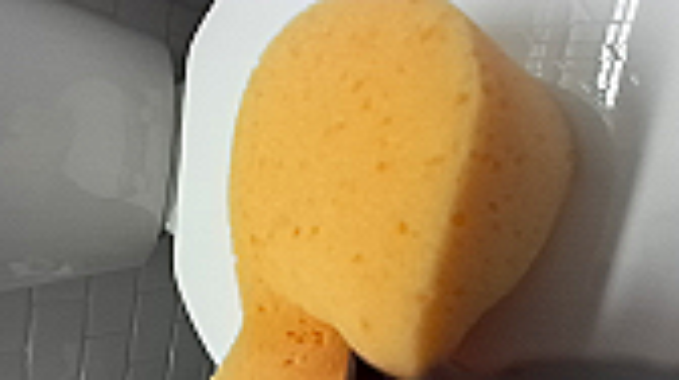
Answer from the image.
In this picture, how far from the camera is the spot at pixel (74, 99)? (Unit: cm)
34.3 cm

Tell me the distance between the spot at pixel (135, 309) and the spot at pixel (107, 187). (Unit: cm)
41.9 cm

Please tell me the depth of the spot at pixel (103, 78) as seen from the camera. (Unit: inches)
13.9 in

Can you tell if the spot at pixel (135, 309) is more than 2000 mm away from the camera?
no

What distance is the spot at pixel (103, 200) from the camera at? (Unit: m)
0.366 m

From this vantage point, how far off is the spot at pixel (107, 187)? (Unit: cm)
36.7 cm

